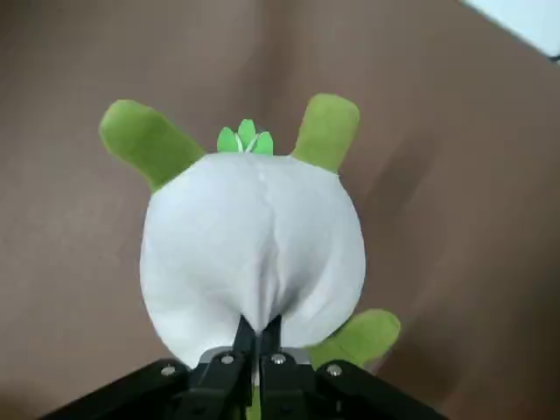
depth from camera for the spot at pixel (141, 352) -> about 28.9 centimeters
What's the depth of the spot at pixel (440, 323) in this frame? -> about 28.9 centimeters
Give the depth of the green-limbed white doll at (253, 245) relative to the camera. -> about 14.5 centimeters
